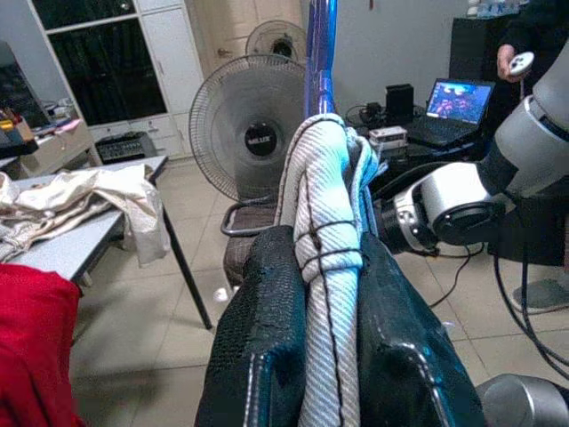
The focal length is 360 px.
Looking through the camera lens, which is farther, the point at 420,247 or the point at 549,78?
the point at 420,247

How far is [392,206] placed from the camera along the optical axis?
0.37 metres

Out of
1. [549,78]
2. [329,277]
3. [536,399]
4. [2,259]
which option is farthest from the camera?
[2,259]

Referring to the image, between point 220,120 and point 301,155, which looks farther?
point 220,120

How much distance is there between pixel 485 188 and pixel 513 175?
2.5cm

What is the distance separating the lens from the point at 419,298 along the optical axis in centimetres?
6.5

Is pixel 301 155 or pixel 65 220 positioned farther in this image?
pixel 65 220

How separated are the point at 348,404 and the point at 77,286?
69.7 centimetres

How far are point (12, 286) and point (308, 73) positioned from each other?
0.63 m

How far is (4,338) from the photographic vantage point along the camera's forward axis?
0.48 meters

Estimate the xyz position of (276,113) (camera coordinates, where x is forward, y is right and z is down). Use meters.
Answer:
(1.036, -0.035, -0.282)

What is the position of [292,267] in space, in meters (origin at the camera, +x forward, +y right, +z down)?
(0.071, 0.001, 0.011)

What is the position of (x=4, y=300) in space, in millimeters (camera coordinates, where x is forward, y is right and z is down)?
(523, -413, 128)

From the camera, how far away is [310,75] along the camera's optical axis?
0.408 feet

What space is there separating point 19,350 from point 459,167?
58.3 centimetres

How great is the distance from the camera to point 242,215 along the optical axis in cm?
126.3

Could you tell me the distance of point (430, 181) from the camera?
34.8cm

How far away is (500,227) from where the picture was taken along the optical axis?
33.0cm

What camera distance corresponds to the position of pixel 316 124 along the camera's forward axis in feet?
0.28

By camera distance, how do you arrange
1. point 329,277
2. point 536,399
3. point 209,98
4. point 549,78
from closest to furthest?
point 329,277
point 549,78
point 536,399
point 209,98

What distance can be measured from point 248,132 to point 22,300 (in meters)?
0.69

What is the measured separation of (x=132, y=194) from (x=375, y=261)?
85.6 centimetres

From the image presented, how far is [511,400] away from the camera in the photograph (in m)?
0.37
